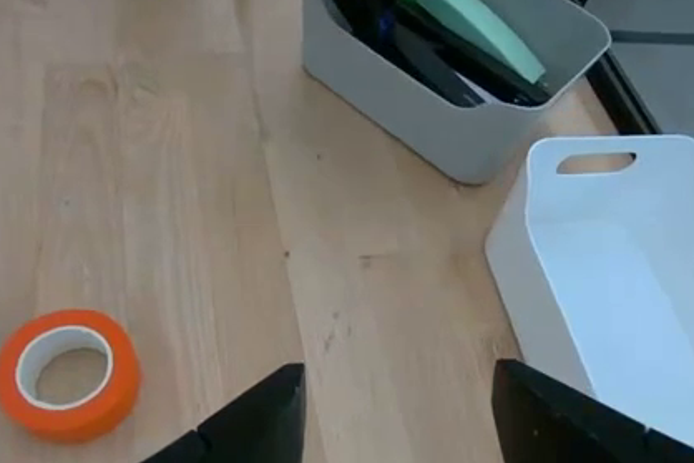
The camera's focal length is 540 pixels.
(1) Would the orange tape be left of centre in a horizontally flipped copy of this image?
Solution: no
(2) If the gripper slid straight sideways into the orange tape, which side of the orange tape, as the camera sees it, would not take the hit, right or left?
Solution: left
